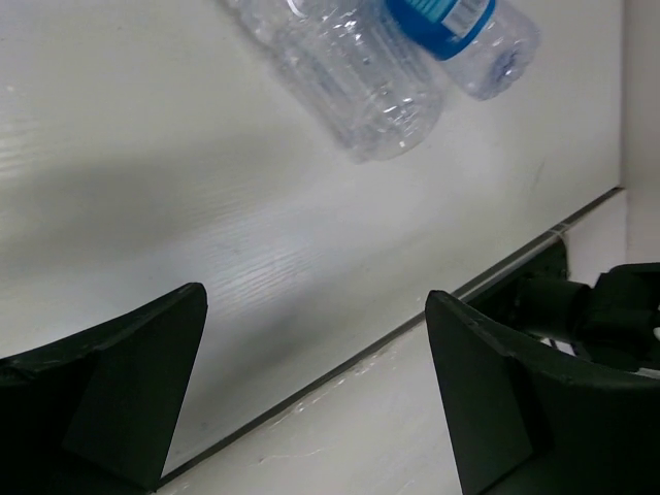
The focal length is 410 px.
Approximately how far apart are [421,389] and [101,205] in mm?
292

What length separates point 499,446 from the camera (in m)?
0.085

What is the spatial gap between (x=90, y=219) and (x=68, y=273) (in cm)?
2.8

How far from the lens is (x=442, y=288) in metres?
0.366

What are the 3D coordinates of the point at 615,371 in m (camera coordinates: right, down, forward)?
(0.053, 0.022, 0.075)

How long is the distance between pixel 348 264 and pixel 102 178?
166mm

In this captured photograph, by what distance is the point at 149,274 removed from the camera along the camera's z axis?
0.705 ft

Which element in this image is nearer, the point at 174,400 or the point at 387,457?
the point at 174,400

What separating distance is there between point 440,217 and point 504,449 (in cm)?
28.7

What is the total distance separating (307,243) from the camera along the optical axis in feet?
0.896

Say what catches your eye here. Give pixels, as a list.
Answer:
- clear bottle [350,72]

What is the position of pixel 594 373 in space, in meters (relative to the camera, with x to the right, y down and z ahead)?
(0.047, 0.022, 0.071)

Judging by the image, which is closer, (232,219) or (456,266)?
(232,219)

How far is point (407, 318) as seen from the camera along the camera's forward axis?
1.128ft

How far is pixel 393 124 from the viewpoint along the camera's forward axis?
0.306m

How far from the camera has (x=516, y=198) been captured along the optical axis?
1.386 ft

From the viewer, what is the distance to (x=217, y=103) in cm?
22.5

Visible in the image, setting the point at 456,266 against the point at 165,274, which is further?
the point at 456,266
